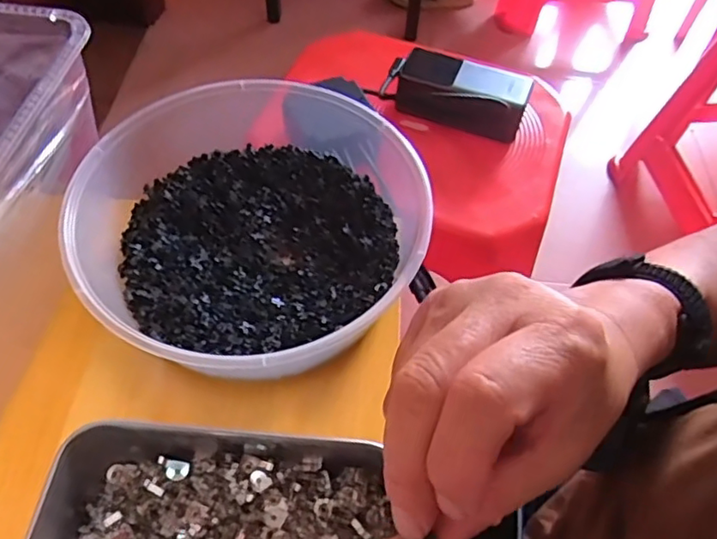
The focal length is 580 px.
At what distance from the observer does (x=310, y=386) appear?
419mm

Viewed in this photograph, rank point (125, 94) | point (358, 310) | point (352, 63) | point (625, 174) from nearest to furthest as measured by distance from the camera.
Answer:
point (358, 310) → point (352, 63) → point (625, 174) → point (125, 94)

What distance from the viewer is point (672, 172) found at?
3.578ft

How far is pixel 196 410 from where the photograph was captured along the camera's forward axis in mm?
405

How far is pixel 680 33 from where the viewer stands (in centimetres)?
146.8

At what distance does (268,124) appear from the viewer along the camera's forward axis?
0.60 meters

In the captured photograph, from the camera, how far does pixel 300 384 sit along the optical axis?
1.375 feet

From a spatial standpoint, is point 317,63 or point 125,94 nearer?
point 317,63

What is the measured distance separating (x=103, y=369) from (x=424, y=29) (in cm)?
138.2

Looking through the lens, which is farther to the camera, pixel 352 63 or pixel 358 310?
pixel 352 63

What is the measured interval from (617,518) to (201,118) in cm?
39.0

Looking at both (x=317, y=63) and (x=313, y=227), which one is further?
(x=317, y=63)

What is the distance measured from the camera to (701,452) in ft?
0.78

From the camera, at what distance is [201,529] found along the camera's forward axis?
1.092 ft

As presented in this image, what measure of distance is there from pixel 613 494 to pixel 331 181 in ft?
0.98

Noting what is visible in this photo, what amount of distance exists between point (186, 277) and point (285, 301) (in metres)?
0.07

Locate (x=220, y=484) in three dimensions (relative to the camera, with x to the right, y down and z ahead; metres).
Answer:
(-0.081, 0.127, 0.343)

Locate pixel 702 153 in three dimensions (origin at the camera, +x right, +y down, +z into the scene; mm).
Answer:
(758, -256, 1278)

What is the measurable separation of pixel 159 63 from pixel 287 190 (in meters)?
1.16

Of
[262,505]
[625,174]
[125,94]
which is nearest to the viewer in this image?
[262,505]

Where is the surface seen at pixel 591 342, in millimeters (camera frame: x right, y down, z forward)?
(69, 21, 172)

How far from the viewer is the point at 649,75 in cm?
151.4
